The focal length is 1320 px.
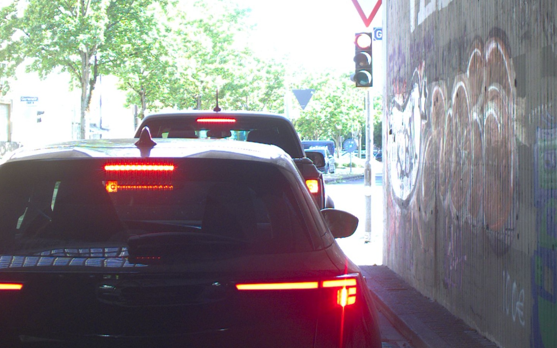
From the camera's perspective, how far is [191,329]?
432 cm

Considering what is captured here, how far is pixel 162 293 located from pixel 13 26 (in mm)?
52477

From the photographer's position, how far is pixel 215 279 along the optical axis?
4377 mm

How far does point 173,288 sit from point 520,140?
5008 mm

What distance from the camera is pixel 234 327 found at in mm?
4292

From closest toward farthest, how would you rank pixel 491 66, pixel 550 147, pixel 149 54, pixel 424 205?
pixel 550 147 → pixel 491 66 → pixel 424 205 → pixel 149 54

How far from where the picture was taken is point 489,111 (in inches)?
394

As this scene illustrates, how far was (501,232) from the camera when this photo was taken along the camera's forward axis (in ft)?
31.3

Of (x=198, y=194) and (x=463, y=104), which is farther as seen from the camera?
(x=463, y=104)

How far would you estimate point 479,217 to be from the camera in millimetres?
10375

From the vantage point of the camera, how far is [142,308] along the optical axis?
425 centimetres

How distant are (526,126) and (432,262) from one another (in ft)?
14.3

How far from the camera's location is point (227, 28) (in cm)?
7812

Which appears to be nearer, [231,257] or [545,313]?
[231,257]

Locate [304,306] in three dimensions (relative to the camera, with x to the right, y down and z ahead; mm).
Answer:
(85, 432, 4344)

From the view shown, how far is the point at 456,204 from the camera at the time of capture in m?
11.5

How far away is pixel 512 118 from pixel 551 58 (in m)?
1.20

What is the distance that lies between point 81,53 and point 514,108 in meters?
55.7

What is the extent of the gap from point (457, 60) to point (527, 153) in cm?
283

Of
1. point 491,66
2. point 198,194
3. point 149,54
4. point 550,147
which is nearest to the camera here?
point 198,194

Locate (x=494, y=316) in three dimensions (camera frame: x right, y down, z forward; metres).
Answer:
(1.58, 1.04, 9.74)

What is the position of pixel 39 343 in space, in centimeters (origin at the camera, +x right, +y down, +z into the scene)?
(-78, 55, 432)

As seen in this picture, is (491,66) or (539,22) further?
(491,66)
